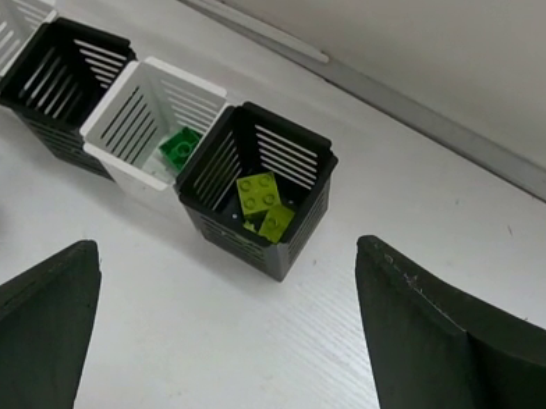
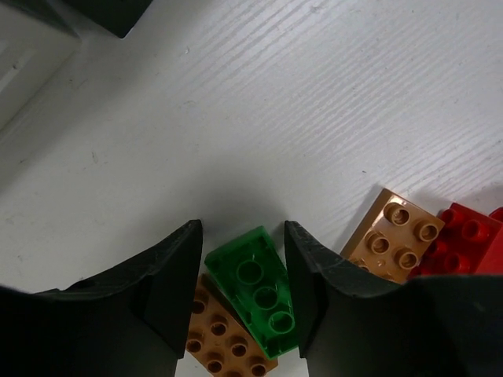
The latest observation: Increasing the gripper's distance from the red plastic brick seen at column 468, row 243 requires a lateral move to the left.
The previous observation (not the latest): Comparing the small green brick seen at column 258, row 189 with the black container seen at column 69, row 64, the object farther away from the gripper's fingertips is the black container.
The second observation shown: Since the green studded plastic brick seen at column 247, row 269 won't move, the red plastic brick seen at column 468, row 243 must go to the left in the image to meet it.
